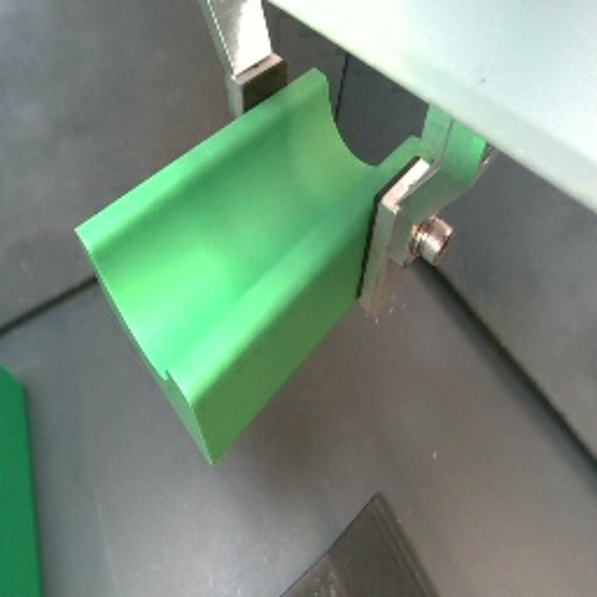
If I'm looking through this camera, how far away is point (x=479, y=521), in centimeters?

20

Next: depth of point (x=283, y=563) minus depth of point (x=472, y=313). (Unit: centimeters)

-7

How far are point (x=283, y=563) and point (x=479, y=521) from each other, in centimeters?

11

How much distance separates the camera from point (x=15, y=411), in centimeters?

22

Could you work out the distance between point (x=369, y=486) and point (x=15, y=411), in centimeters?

22

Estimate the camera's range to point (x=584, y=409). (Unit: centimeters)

21

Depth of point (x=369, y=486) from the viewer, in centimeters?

21

